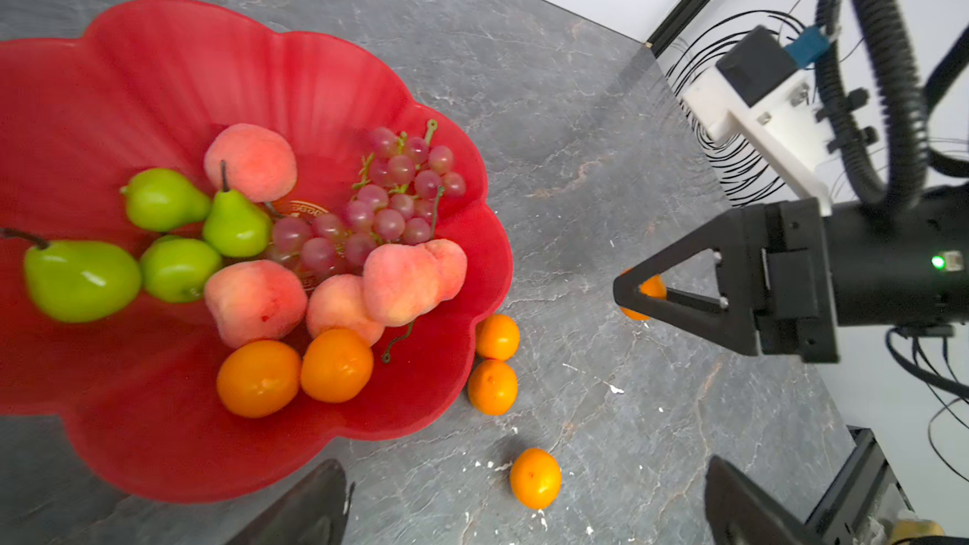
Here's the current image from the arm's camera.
<question>Which way and how far, horizontally and vertically, to line the fingers up with the red fruit bowl at (116, 103)?
A. left by 8.1 inches, down by 2.8 inches B. right by 8.1 inches, down by 2.8 inches C. right by 8.1 inches, up by 2.8 inches D. left by 8.1 inches, up by 2.8 inches</question>
<answer>D.</answer>
<question>What side-to-side motion aligns the claw with the orange ball at (536, 478)? Measure in inches.</question>
<answer>right by 0.3 inches</answer>
<question>Please estimate how far the red fruit bowl at (116, 103) lies ahead of the gripper tips along its pointing axis.
A. 5.7 inches B. 2.7 inches C. 0.6 inches D. 1.3 inches</question>
<answer>A.</answer>
